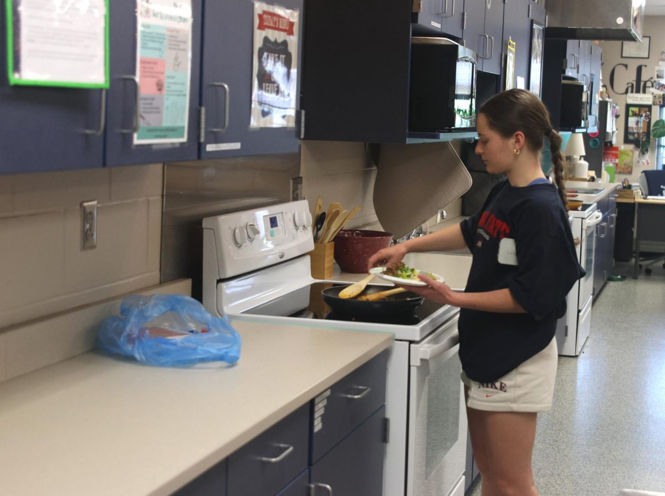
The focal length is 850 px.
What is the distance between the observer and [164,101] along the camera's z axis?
5.59 feet

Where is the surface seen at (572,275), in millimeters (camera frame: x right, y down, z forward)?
(602, 69, 2121)

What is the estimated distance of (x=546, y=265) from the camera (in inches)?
82.2

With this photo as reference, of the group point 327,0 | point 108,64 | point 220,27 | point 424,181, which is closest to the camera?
point 108,64

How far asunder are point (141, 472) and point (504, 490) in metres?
1.33

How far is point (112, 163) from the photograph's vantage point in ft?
5.14

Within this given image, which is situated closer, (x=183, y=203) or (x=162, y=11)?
(x=162, y=11)

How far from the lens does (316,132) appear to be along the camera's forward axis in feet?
9.98

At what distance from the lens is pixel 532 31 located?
4668 mm

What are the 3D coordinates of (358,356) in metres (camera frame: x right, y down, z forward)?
(0.06, 0.27, 2.07)

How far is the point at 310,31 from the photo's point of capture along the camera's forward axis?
117 inches

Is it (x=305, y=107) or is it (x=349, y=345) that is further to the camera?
(x=305, y=107)

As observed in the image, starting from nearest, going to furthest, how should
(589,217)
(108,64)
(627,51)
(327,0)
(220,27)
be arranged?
(108,64), (220,27), (327,0), (589,217), (627,51)

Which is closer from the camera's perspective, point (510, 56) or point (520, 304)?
point (520, 304)

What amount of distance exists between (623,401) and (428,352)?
8.32 feet

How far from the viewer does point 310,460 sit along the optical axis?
1.91m

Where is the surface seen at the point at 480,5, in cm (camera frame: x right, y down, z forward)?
(63, -103, 361)

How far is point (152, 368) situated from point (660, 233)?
7168 mm

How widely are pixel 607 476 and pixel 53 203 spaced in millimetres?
2618

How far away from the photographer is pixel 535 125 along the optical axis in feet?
7.27

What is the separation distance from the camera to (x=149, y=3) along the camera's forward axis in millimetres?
1618

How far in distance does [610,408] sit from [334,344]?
2666 mm

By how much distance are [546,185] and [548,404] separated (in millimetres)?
588
